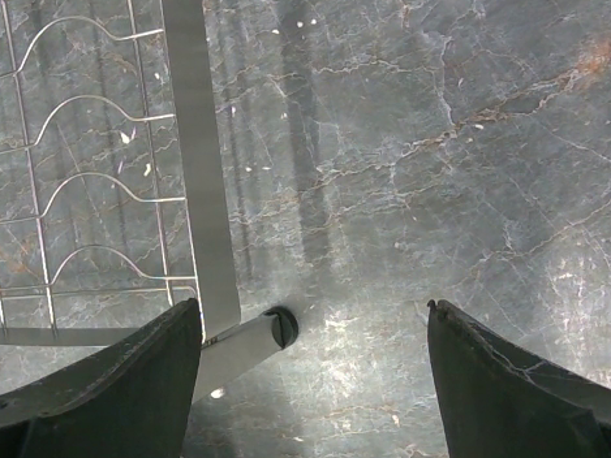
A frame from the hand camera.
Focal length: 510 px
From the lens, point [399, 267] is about 25.0 centimetres away.
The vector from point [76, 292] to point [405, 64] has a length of 24.9 centimetres.
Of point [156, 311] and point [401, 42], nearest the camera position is point [401, 42].
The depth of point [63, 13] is 31.6 centimetres.
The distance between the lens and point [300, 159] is 26.5 centimetres.
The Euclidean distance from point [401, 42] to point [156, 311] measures 20.6 centimetres.
